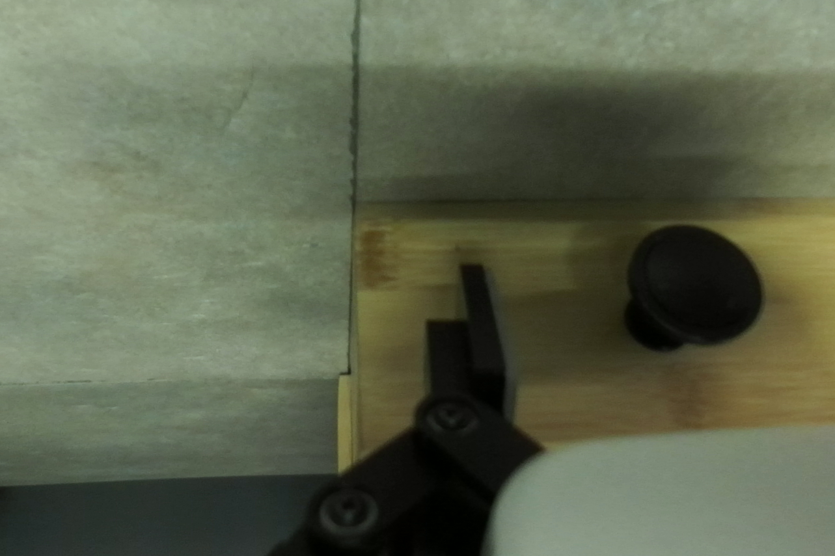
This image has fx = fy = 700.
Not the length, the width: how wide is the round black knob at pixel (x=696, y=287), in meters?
0.031m
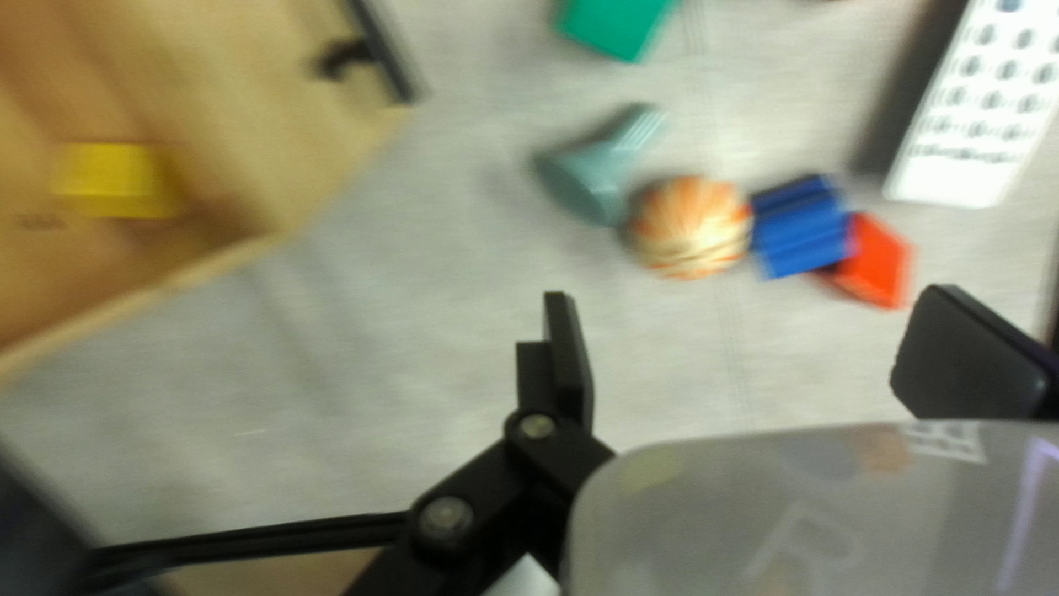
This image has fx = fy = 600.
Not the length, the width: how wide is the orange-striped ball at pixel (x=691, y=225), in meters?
0.061m
